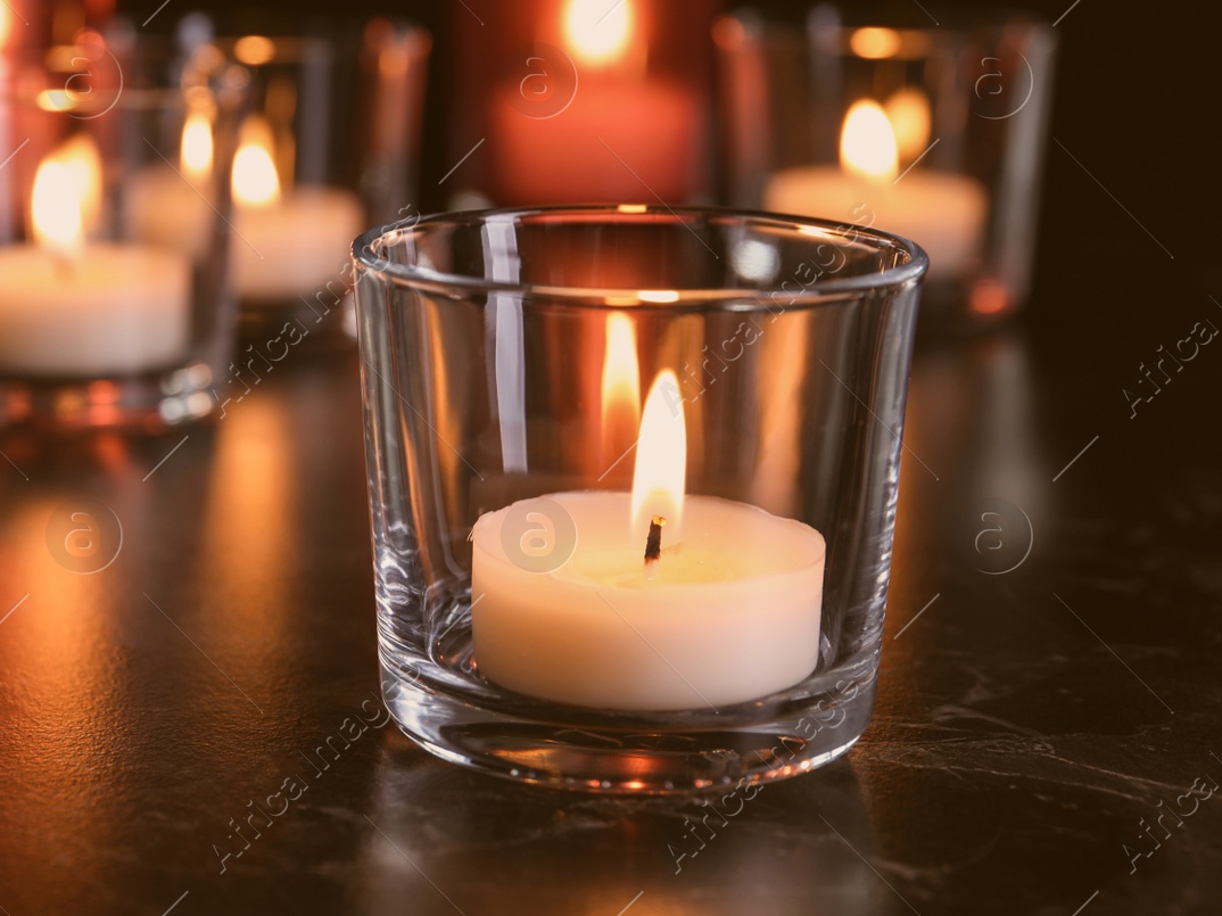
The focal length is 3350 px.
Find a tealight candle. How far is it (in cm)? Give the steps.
Position in the image: (645, 591)
Opposite edges: (471, 591), (820, 591)
Apparent size = 820 − 471 = 349 px
Actual size ≈ 3.8 cm
Distance = focal length × actual size / apparent size = 3350 × 3.8 / 349 = 36.5 cm
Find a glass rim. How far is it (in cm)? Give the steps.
Position in the image: (651, 297)
Opposite edges: (351, 254), (930, 265)
Apparent size = √((930 − 351)² + (265 − 254)²) = 579 px
Actual size ≈ 6.2 cm
Distance = focal length × actual size / apparent size = 3350 × 6.2 / 579 = 35.9 cm
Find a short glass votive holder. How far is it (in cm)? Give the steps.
Position in the image: (635, 488)
Opposite edges: (629, 789), (635, 205)
Apparent size = √((635 − 629)² + (789 − 205)²) = 584 px
Actual size ≈ 6.4 cm
Distance = focal length × actual size / apparent size = 3350 × 6.4 / 584 = 36.7 cm
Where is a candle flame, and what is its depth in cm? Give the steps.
Position in the image: (660, 461)
Opposite edges: (666, 372), (666, 543)
Apparent size = 543 − 372 = 171 px
Actual size ≈ 1.9 cm
Distance = focal length × actual size / apparent size = 3350 × 1.9 / 171 = 37.2 cm
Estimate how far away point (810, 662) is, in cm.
36.8
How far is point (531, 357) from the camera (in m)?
0.36
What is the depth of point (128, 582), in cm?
43.9
